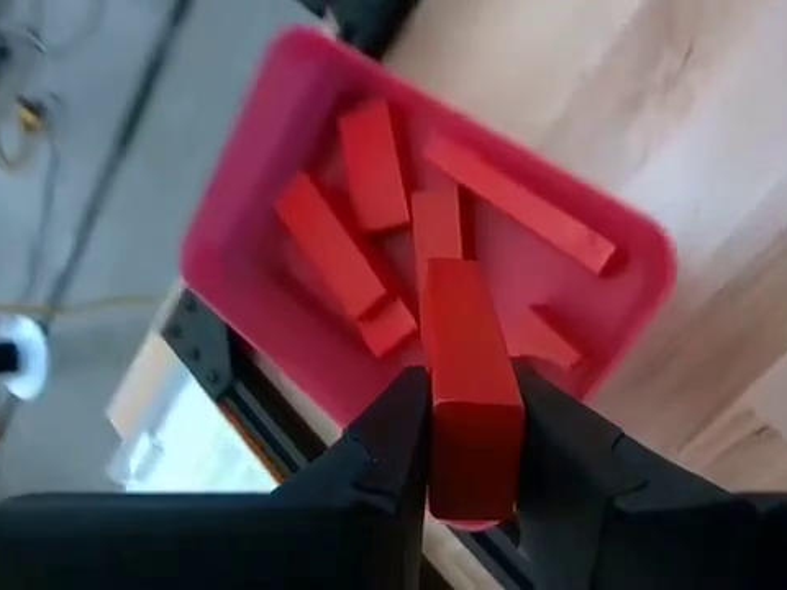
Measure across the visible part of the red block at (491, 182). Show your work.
True span ~ 8.9 cm
Edges: (428, 141), (607, 260)
Span in the image = sqrt((607 - 428)**2 + (260 - 141)**2) = 215 px
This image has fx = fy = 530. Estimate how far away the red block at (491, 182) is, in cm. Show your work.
Depth = focal length * true span / span in the image = 530 * 8.9 / 215 = 21.9 cm
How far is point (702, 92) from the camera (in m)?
0.206
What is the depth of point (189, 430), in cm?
30.3
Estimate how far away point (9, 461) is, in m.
2.090
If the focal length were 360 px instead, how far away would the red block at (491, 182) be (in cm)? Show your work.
Depth = focal length * true span / span in the image = 360 * 8.9 / 215 = 14.9 cm
